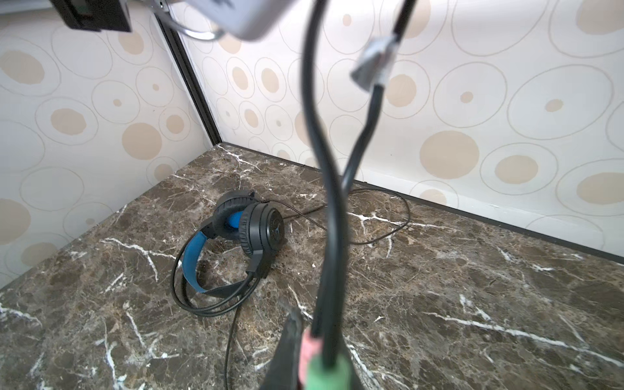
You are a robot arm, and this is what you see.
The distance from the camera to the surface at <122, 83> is 593 millimeters.
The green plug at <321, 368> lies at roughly 66 millimeters from the camera.
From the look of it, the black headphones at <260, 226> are 380 millimeters from the camera.
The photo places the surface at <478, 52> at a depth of 335 millimeters.
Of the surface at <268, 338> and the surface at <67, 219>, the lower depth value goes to the surface at <268, 338>.
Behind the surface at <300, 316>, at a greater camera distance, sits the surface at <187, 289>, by 60 millimeters.
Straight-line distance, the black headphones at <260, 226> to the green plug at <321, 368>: 327 millimeters.
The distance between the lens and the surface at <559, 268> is 359 millimeters.
